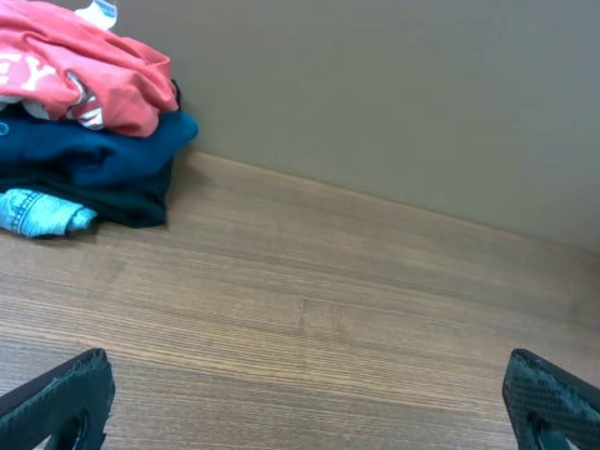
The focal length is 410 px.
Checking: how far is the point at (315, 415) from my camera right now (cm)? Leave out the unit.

28.2

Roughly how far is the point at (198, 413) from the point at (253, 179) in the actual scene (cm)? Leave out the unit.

35.9

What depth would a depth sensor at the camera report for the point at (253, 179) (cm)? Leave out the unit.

56.8

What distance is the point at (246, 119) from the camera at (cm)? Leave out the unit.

57.7

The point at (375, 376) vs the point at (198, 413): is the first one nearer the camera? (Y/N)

N.

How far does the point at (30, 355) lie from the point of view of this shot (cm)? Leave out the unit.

26.1

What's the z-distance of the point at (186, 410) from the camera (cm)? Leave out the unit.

25.9

